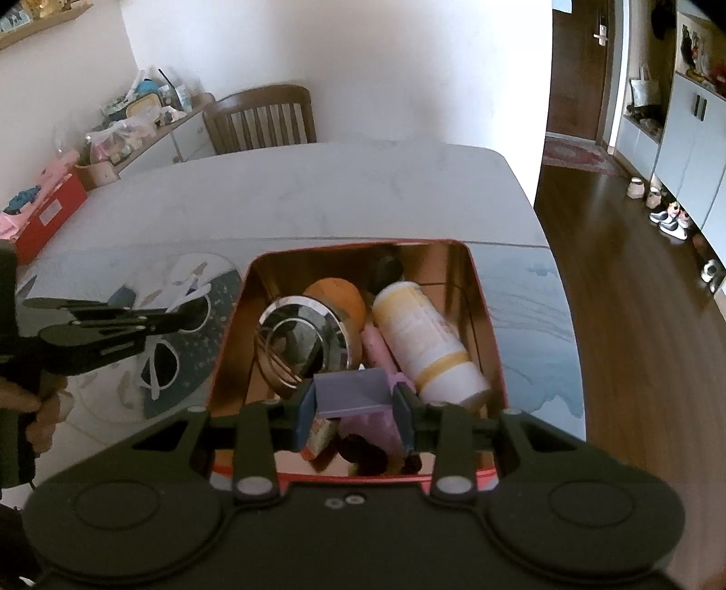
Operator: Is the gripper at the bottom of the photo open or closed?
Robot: Closed around an object
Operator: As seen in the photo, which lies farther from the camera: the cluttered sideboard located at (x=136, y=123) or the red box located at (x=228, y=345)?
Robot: The cluttered sideboard
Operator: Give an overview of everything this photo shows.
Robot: A black gripper is over a red-rimmed box of mixed items on a pale table, with a purple block between its jaws. A second black gripper, held by a hand, reaches in from the left near a pair of sunglasses. Behind are a wooden chair and a cluttered white cabinet, with shoes along a hallway leading to a dark door on the right.
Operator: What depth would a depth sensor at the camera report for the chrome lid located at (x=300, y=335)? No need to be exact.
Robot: Around 21 centimetres
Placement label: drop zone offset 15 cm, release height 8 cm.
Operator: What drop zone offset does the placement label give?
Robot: The drop zone offset is 15 cm.
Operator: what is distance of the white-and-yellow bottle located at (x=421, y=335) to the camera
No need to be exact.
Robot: Around 21 centimetres
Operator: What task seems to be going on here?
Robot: Moving a block into or out of a box
